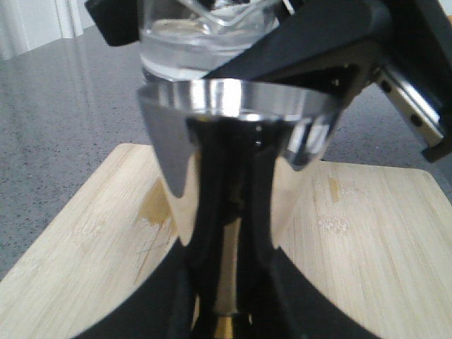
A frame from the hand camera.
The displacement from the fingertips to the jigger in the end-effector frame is 0.2 cm to the right, 5.3 cm up and 4.2 cm back.
